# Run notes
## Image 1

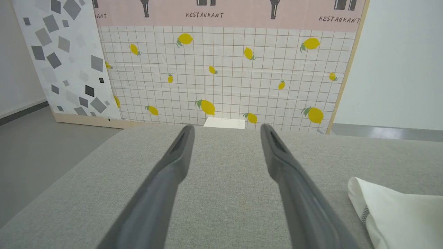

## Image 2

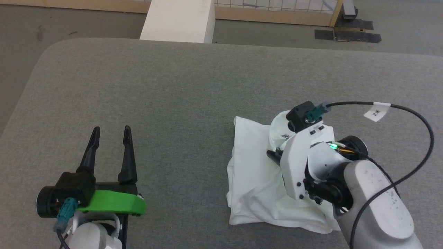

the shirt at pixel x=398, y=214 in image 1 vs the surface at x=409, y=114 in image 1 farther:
the surface at x=409, y=114 in image 1
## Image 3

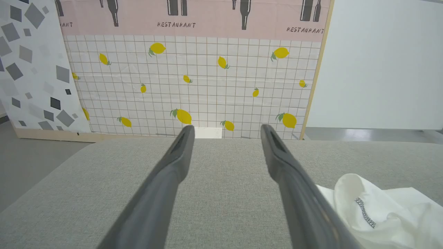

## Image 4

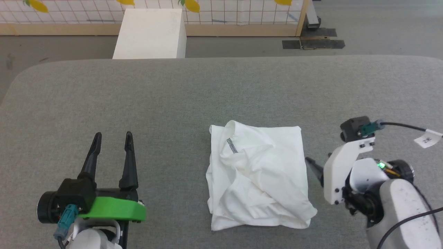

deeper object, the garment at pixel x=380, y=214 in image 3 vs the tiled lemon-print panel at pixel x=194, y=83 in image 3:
the tiled lemon-print panel
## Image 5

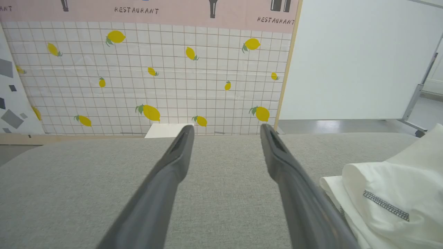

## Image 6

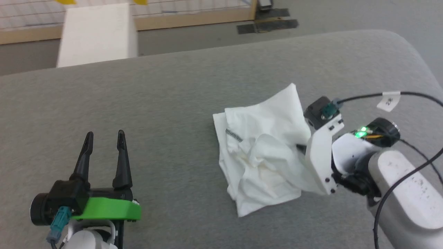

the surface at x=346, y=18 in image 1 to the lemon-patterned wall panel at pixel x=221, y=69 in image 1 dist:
23.5 in
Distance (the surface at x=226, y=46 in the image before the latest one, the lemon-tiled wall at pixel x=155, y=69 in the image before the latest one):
13.7 in
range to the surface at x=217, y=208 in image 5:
8.7 in
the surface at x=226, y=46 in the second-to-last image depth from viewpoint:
31.1 in
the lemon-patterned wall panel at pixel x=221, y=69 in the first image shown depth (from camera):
35.1 in
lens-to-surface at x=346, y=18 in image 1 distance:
28.4 in
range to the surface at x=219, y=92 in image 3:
36.1 in
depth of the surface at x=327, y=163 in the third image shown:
13.7 in
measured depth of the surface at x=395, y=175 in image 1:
11.2 in
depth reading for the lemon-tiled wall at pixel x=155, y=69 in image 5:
31.6 in
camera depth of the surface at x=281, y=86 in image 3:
35.2 in
